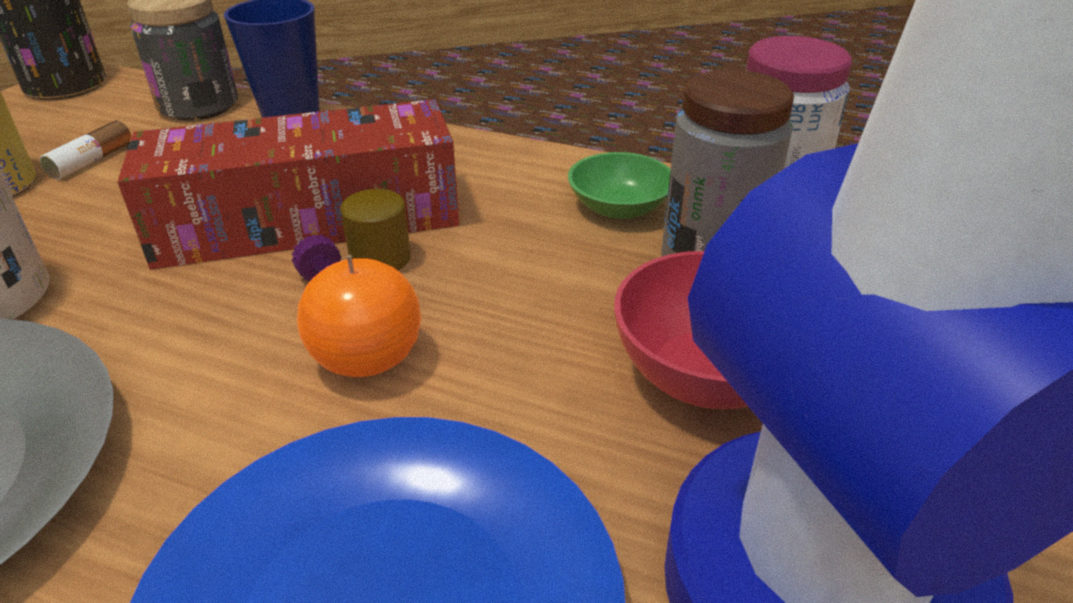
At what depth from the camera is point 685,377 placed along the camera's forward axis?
0.374 metres

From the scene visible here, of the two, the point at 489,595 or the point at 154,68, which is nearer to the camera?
the point at 489,595

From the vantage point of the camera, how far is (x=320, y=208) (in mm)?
522

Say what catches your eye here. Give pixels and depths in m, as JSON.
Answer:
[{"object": "bolt", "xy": [314, 255], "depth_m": 0.493}, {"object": "cup", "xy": [277, 54], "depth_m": 0.645}]

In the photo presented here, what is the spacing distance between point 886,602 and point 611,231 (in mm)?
330

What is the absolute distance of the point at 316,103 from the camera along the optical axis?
0.699 meters

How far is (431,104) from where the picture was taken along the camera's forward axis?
56.5cm

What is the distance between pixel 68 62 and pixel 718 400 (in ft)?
2.215

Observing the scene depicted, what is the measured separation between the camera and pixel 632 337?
15.44 inches

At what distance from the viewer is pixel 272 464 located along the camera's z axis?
36.7 cm

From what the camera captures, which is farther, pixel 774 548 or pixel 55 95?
pixel 55 95

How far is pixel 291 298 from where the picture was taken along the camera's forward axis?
1.614 ft

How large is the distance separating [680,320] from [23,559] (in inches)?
13.54

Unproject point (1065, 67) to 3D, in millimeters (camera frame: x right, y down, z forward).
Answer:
(112, -49, 166)

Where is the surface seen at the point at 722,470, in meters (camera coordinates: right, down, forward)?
(0.080, 0.073, 0.337)

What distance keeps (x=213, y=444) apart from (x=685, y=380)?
237 millimetres

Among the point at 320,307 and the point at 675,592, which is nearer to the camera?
the point at 675,592

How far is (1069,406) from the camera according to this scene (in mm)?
189
